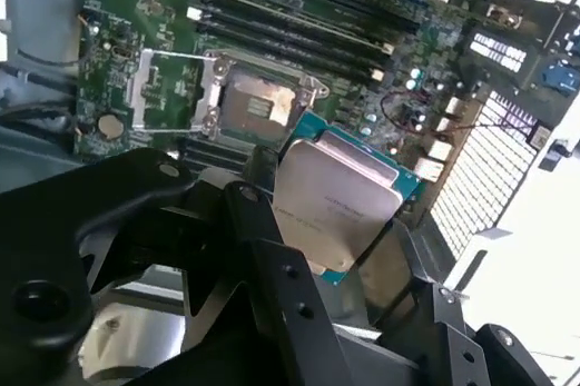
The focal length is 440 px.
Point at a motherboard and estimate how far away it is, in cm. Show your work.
Pixel: (214, 46)
Endpoints: (87, 50), (456, 57)
Apparent span = sqrt((456 - 87)**2 + (57 - 50)**2) = 369 px
True span ~ 29.1 cm
Depth = focal length * true span / apparent span = 440 * 29.1 / 369 = 34.7 cm
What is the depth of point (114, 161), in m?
0.095
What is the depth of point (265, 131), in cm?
37.6
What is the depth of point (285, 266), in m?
0.087
